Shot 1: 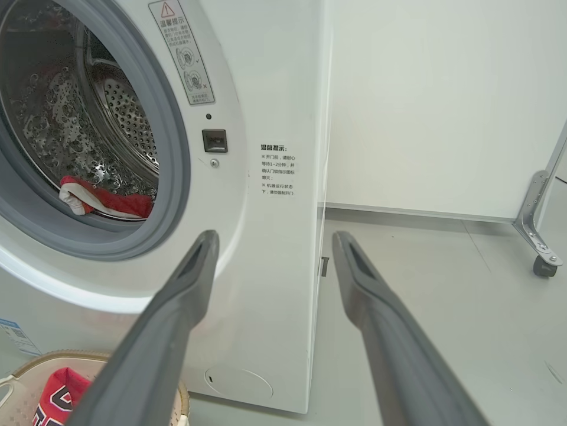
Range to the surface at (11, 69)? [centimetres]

Roughly 38.3 centimeters

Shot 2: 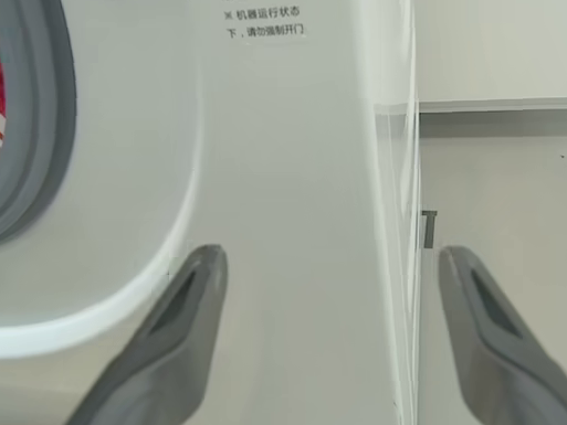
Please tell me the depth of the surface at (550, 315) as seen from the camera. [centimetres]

Roughly 60.0 centimeters

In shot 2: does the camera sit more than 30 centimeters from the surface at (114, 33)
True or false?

False

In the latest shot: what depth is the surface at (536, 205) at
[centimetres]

Roughly 76.0 centimeters

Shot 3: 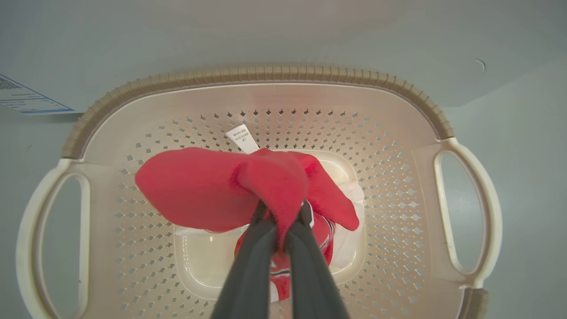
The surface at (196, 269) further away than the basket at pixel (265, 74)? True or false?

True

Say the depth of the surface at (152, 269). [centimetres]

Roughly 20.3 centimeters

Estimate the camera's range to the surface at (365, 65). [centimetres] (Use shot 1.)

Roughly 74.5 centimeters

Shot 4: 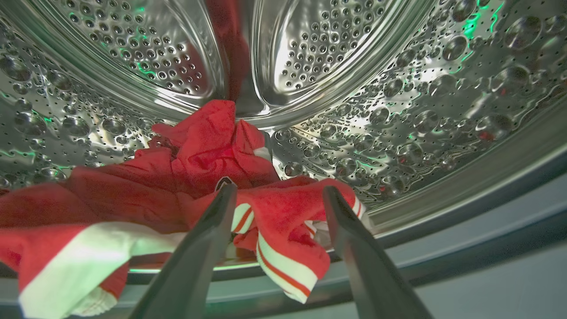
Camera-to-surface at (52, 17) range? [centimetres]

Roughly 22.6 centimeters

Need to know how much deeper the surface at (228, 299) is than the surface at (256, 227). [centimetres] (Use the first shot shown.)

Roughly 5.8 centimeters

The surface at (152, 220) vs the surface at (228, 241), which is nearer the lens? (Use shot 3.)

The surface at (152, 220)

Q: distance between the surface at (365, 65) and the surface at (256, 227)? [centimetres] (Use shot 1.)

Roughly 63.6 centimeters

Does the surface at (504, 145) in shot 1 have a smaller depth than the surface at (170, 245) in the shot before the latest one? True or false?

False

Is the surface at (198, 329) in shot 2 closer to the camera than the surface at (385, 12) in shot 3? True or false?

True

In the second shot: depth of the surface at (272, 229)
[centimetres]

Roughly 26.0 centimeters

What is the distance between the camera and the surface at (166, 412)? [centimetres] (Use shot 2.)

Roughly 8.1 centimeters

